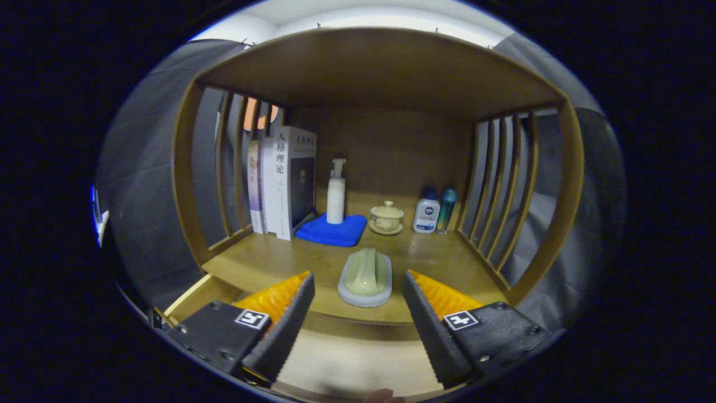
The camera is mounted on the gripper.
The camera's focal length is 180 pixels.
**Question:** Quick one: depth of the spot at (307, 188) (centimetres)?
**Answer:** about 44.4 centimeters

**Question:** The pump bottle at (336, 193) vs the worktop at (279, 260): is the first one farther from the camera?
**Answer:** yep

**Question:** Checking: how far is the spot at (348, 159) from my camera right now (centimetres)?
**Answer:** about 46.4 centimeters

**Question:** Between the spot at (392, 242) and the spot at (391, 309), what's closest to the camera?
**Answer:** the spot at (391, 309)

